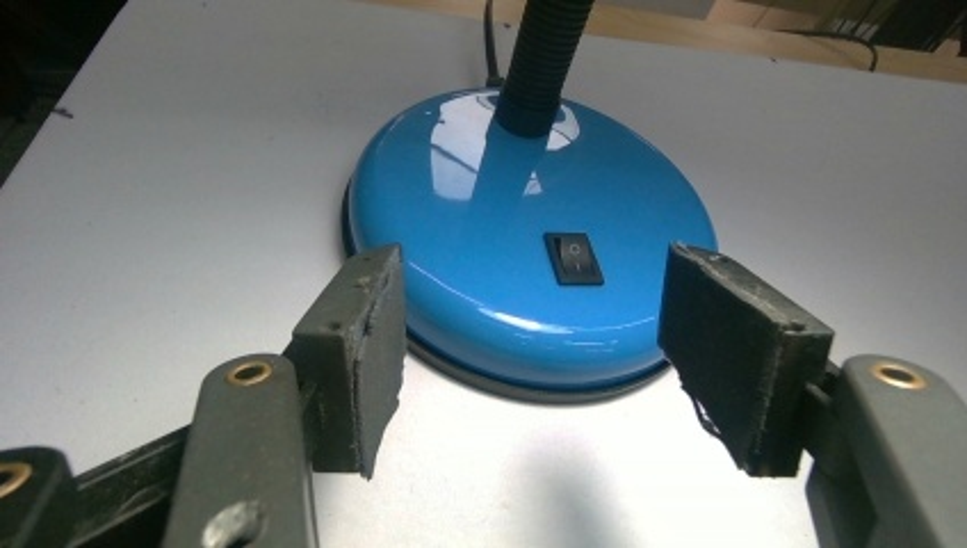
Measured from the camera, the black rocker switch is 0.16 m away.
